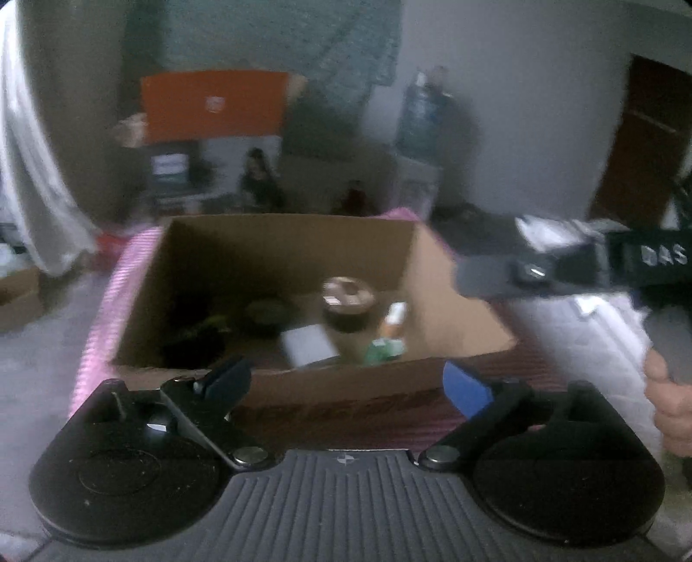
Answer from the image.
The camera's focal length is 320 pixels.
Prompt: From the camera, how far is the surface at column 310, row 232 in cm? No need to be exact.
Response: 37 cm.

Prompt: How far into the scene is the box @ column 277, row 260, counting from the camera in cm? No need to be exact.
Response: 38 cm.

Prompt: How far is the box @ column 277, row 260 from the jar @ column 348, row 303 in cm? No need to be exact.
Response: 10 cm.

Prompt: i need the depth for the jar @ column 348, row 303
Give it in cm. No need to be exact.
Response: 35 cm.

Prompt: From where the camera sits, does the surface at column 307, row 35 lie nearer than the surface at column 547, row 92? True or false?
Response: True.

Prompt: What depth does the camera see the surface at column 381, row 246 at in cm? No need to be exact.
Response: 40 cm.

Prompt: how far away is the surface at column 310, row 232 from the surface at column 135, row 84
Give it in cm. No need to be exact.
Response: 148 cm.

